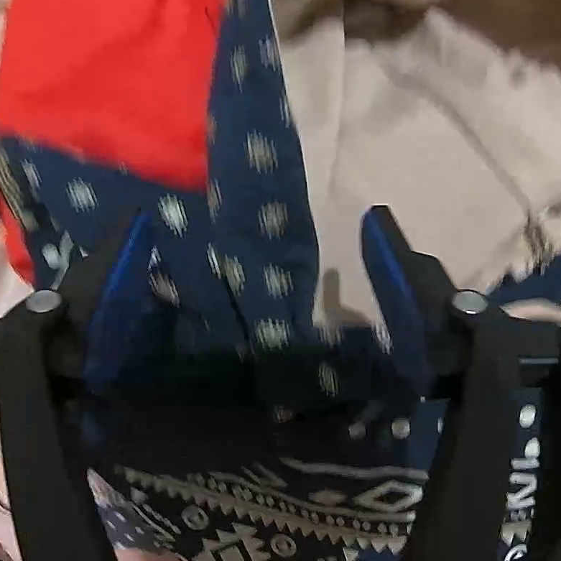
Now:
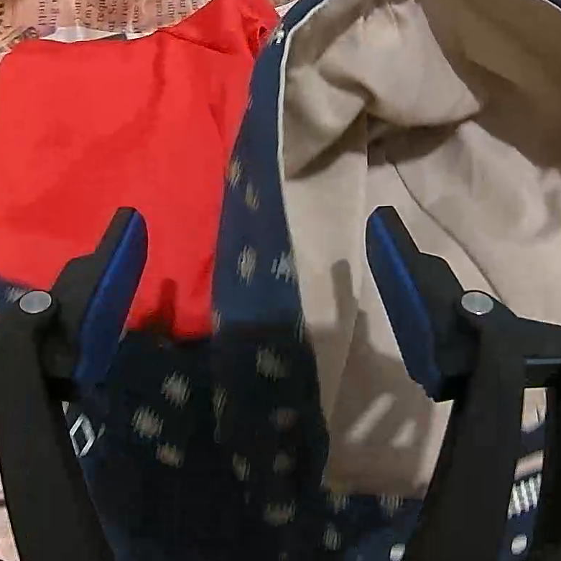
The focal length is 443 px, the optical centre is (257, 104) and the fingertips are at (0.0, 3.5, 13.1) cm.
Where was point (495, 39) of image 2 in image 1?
out of view
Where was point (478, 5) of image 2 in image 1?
out of view
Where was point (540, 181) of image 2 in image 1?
[504, 57]
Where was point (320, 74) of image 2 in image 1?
out of view
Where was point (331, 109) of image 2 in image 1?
out of view
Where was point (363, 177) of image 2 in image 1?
[341, 42]
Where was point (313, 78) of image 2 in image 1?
out of view
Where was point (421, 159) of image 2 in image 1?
[393, 40]
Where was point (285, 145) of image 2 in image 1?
[274, 7]
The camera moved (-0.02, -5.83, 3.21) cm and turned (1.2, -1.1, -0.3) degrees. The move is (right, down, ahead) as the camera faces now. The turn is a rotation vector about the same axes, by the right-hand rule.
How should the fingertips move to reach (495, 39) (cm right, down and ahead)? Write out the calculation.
In image 1: out of view, so can't triangulate
Depth ≈ 16.7 cm
Right of the camera ≈ 10.1 cm
Down from the camera ≈ -2.7 cm
Offset = (right, down, depth) - fingertips = (10.1, -2.7, 16.7) - (0.0, 3.5, 13.1) = (10.1, -6.2, 3.6) cm
Between the fingers? no
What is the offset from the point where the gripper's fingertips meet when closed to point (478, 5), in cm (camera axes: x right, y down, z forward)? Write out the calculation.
In image 1: out of view, so can't triangulate
Depth ≈ 15.9 cm
Right of the camera ≈ 8.9 cm
Down from the camera ≈ -4.0 cm
Offset = (right, down, depth) - fingertips = (8.9, -4.0, 15.9) - (0.0, 3.5, 13.1) = (8.9, -7.5, 2.8) cm
Between the fingers? no
